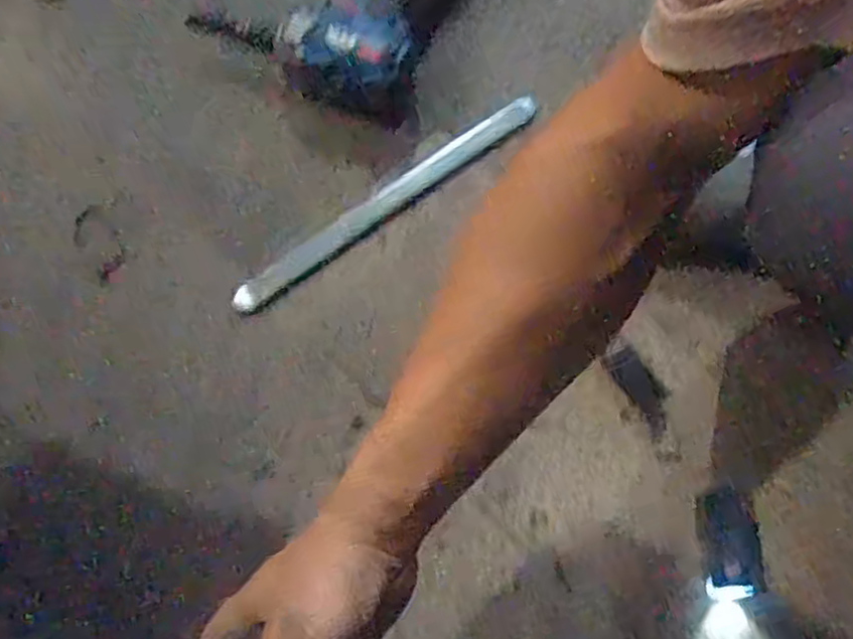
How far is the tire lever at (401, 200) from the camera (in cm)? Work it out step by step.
Opposite edges: (232, 309), (535, 98)
Real size: about 29.8 cm
Apparent size = sqrt((535 - 232)^2 + (309 - 98)^2) = 369 px
Focal length: about 720 px
Distance = focal length * real size / apparent size = 720 * 29.8 / 369 = 58.1 cm
